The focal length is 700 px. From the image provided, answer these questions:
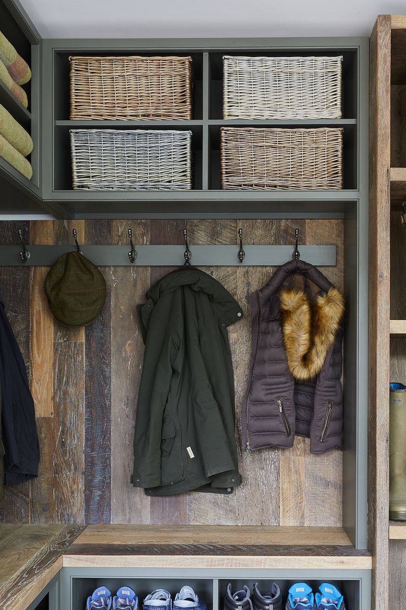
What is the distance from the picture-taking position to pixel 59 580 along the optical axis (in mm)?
2407

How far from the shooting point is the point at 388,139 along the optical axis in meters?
2.40

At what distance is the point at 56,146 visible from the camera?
261 centimetres

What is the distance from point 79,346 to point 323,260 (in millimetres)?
1071

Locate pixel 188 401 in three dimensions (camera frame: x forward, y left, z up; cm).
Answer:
(275, 6, -38)

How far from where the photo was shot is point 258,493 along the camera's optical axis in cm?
285

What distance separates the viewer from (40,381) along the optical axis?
2.93 m

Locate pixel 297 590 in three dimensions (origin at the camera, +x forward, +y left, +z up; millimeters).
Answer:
(2563, -357, -1079)

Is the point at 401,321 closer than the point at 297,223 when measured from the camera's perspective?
Yes

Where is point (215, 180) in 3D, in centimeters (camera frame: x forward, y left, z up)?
(281, -5, 49)

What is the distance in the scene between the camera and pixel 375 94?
96.1 inches

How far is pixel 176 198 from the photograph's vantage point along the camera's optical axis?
8.40 ft

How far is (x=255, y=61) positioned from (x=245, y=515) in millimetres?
1760

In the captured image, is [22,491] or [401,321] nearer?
[401,321]

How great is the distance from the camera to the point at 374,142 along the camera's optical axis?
247 centimetres

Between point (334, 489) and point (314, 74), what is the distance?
161cm

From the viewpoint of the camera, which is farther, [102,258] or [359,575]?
[102,258]

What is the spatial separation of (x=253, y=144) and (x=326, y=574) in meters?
1.54

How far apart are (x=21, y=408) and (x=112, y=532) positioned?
605mm

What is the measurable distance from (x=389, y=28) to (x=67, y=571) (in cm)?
215

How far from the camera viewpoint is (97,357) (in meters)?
2.93
